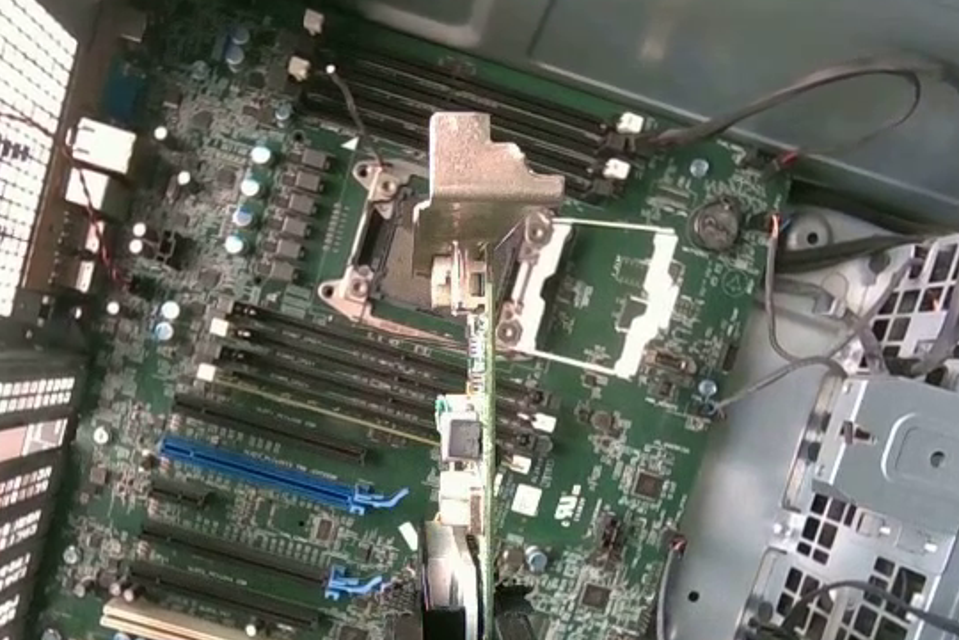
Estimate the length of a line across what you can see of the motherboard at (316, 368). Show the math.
True size ≈ 29.0 cm
Opposite edges: (90, 302), (693, 478)
Apparent size = √((693 − 90)² + (478 − 302)²) = 628 px
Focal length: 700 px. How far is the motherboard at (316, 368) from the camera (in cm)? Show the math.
Distance = focal length × true size / apparent size = 700 × 29.0 / 628 = 32.3 cm
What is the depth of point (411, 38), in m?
0.311
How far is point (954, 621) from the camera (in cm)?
25.2
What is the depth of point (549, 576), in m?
0.332
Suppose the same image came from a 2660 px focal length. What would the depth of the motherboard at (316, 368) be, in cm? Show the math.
Distance = focal length × true size / apparent size = 2660 × 29.0 / 628 = 122.8 cm
